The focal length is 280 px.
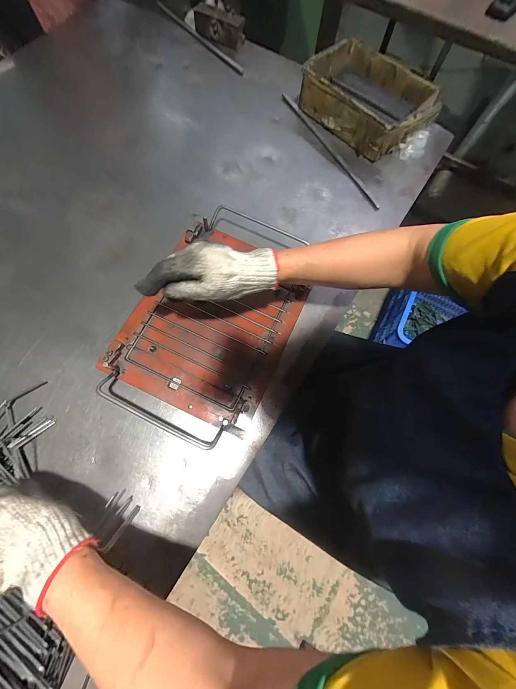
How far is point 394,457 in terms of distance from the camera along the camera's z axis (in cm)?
25.7

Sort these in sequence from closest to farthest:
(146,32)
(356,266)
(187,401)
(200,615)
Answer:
(356,266), (187,401), (146,32), (200,615)

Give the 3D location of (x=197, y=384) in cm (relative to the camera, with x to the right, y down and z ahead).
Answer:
(-9.1, 6.0, 41.8)

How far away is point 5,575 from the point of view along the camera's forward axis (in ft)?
0.856

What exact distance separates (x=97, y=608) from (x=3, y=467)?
0.818ft

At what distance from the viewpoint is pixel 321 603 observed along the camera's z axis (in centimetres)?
92.6

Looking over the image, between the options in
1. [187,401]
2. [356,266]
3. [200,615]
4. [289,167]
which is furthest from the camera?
[200,615]

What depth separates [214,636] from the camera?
0.776 feet

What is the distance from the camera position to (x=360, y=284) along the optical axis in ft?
1.247

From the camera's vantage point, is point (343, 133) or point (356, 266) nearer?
point (356, 266)

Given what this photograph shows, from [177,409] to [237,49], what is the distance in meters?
0.878

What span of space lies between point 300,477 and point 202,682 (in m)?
0.281

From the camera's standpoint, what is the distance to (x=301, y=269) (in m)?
0.354

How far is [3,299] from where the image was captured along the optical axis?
44.6 cm

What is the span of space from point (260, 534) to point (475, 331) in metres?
1.013

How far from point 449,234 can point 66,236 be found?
0.590m

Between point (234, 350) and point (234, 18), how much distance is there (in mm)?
825

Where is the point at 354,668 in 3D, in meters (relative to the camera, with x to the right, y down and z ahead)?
(0.061, 0.205, 0.176)

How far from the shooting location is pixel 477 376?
0.761 ft

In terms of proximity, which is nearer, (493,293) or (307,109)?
(493,293)

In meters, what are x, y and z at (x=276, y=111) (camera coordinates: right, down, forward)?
(0.042, -0.516, 0.614)

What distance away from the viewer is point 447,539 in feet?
0.604

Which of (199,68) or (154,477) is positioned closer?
(154,477)
